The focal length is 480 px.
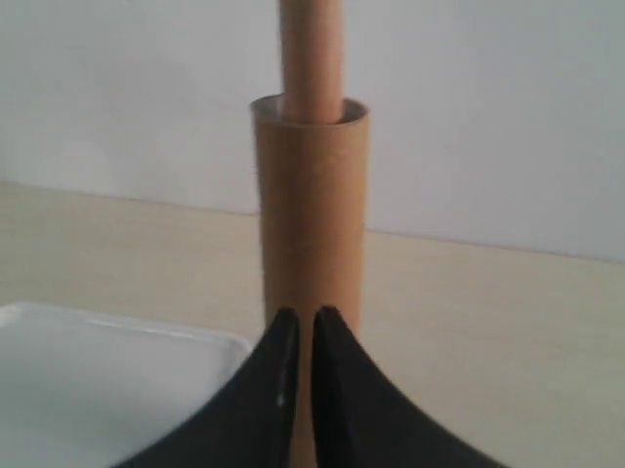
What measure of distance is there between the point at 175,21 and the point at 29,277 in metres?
0.32

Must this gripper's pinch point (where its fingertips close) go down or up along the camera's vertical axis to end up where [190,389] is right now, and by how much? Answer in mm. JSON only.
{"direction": "down", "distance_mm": 111}

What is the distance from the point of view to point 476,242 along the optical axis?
1.941 ft

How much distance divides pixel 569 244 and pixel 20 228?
2.207 ft

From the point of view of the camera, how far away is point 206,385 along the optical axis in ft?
1.30

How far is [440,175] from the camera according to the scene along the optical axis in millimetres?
557

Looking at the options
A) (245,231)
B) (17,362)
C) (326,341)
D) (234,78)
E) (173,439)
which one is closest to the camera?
(173,439)

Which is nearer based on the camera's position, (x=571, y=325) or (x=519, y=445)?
(x=519, y=445)

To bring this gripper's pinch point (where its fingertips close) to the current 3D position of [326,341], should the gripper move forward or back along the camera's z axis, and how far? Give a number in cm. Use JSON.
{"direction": "back", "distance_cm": 2.3}

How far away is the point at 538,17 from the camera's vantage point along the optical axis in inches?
17.92

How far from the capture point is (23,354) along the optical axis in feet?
1.40

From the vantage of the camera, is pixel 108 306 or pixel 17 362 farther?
pixel 108 306

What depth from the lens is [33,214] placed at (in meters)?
0.65

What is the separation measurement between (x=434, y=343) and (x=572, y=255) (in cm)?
24.1

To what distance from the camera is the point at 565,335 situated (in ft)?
1.51

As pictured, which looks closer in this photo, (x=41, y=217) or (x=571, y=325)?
(x=571, y=325)

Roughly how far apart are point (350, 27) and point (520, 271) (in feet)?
1.07

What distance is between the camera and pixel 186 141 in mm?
610

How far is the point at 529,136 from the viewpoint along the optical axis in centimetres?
51.3

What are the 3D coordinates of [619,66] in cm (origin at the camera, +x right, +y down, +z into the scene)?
(29.2, -13.9, 46.0)

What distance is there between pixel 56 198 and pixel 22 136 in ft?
0.31

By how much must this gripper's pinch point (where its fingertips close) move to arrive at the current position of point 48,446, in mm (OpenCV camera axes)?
(-188, 135, 228)

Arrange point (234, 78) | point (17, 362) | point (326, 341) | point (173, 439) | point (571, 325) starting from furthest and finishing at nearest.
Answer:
1. point (234, 78)
2. point (571, 325)
3. point (17, 362)
4. point (326, 341)
5. point (173, 439)

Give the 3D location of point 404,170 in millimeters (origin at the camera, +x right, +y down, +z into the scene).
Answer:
(110, -51, 564)

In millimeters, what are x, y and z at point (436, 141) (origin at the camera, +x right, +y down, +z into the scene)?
(139, -80, 538)

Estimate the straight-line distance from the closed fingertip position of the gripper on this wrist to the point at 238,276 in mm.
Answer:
424

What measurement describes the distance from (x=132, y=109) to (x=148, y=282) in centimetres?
22.4
